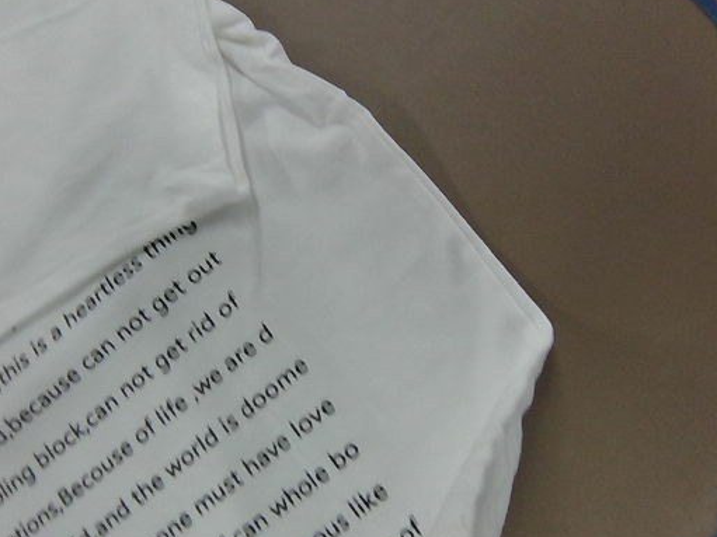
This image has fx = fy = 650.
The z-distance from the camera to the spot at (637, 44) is 280 mm.
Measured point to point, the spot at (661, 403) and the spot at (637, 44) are 152 mm apart.
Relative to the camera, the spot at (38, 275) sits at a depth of 288 mm.
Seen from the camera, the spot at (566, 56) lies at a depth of 282 mm.
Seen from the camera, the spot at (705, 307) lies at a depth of 262 mm.
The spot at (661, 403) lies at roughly 259 mm from the camera.
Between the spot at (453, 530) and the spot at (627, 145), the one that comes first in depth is the spot at (453, 530).
